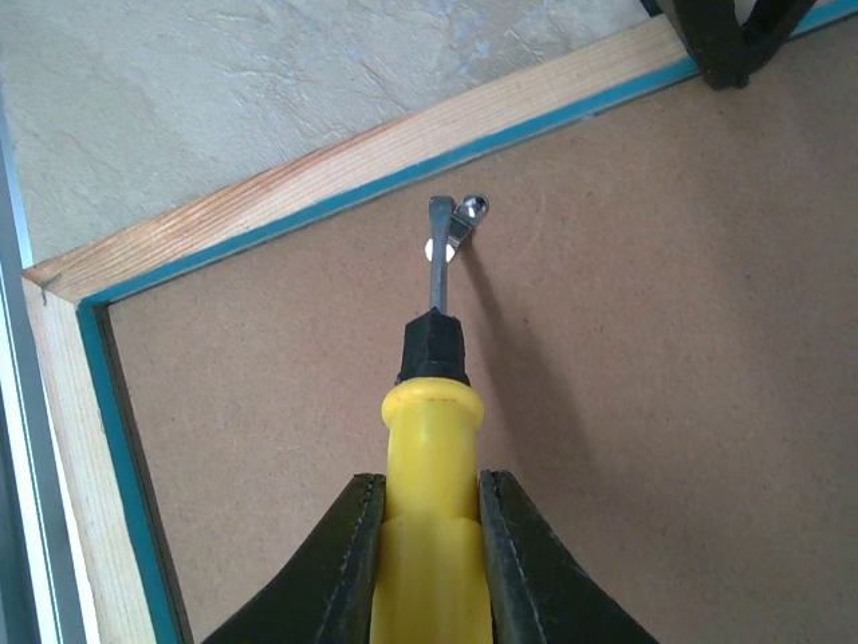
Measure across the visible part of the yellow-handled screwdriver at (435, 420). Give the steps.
Physical size ≈ 1.9 cm
Edges: (384, 420), (481, 420)
Size in pixels = 481 − 384 = 97 px
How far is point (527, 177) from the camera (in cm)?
14.6
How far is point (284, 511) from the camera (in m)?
0.143
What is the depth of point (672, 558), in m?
0.129
